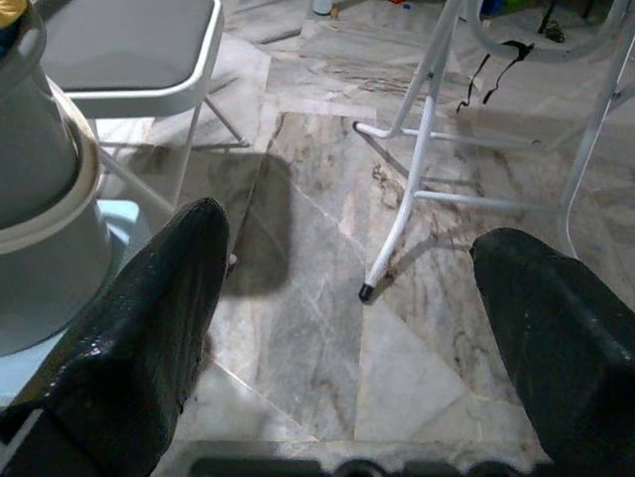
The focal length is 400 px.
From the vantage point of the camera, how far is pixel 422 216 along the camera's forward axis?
100.7cm

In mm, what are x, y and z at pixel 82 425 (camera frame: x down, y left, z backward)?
(27, 33, -55)

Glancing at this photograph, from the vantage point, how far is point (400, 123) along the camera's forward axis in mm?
938

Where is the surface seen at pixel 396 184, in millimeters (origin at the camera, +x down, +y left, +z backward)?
(-135, -216, -1073)

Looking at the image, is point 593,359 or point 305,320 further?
point 305,320

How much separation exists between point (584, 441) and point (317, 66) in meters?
1.49

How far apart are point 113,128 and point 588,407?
127.7cm

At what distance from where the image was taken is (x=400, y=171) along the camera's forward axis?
43.47 inches

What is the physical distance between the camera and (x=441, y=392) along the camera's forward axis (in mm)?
746

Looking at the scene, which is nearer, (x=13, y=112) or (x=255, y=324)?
(x=13, y=112)

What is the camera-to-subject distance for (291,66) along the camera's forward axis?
1399 millimetres

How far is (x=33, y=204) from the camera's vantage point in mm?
358

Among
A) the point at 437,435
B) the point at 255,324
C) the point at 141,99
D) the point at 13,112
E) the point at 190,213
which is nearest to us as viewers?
the point at 190,213

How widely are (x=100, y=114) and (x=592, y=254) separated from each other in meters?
1.08

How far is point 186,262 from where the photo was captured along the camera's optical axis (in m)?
0.07

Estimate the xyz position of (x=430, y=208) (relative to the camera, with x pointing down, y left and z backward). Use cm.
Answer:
(-6.8, -29.3, -102.5)

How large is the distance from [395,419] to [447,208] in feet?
1.79

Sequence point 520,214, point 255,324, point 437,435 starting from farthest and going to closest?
1. point 520,214
2. point 255,324
3. point 437,435

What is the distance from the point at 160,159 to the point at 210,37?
1.491ft

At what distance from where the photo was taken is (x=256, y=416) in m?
0.70

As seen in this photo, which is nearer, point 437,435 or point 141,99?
point 141,99

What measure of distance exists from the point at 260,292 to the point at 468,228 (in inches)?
21.13

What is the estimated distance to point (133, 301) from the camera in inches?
2.42
